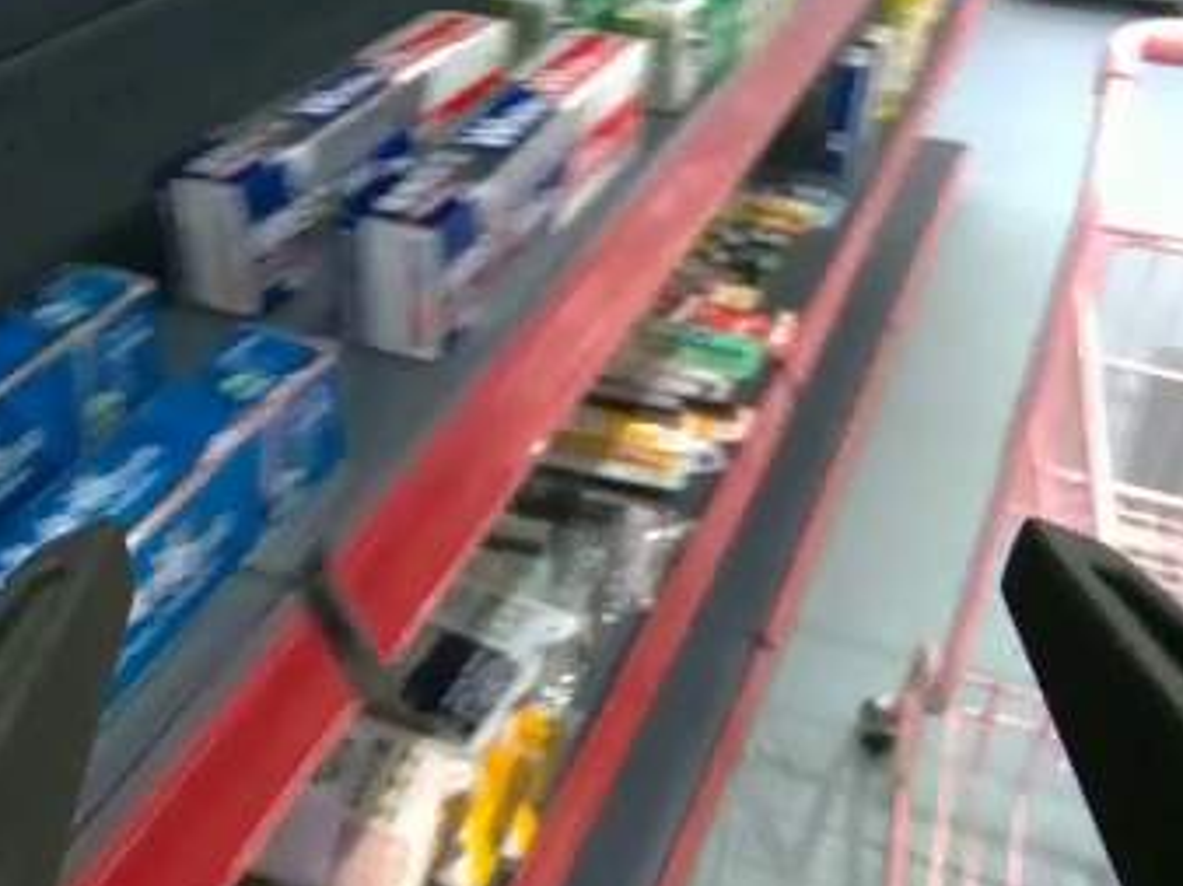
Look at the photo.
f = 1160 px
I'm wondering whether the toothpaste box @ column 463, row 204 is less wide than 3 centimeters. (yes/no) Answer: no
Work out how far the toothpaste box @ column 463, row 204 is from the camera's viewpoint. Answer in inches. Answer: 16.7 inches
